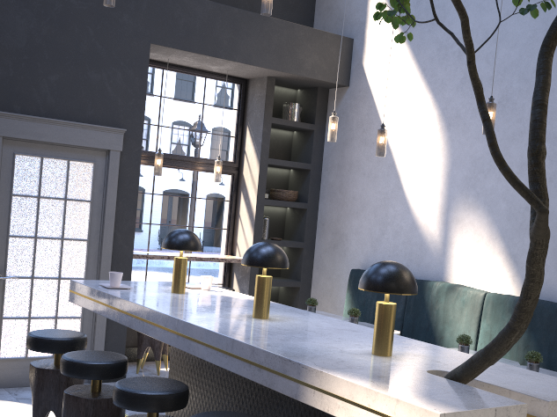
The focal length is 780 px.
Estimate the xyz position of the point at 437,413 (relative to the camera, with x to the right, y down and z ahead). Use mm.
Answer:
(507, 652, 2446)

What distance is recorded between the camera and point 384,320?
3.37 meters

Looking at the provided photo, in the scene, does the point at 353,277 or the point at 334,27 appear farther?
the point at 334,27

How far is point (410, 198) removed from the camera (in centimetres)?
731

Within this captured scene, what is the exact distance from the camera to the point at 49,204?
654 centimetres

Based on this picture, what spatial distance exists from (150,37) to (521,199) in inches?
137

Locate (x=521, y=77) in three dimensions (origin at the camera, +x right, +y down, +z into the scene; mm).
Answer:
(1983, -1066, 6335)

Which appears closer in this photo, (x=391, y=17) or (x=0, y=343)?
(x=391, y=17)

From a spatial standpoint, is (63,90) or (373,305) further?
(373,305)

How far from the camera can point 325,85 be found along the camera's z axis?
27.3ft

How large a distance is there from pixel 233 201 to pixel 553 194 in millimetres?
3532

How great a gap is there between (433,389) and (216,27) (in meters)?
5.22

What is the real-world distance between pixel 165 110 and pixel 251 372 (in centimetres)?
494

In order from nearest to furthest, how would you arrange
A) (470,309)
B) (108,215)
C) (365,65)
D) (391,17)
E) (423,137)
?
(391,17), (470,309), (108,215), (423,137), (365,65)

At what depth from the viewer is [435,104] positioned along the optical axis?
714 centimetres

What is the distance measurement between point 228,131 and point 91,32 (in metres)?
2.05

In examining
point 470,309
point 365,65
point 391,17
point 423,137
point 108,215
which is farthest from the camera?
point 365,65

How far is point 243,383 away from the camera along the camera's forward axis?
421 cm

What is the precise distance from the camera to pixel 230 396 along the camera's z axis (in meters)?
4.30

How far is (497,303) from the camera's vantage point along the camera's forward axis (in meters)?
6.15

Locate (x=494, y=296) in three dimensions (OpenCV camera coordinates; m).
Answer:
(1.74, 0.71, 6.19)

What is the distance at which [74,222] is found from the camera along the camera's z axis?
21.9 ft

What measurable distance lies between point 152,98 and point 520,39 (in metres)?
3.55
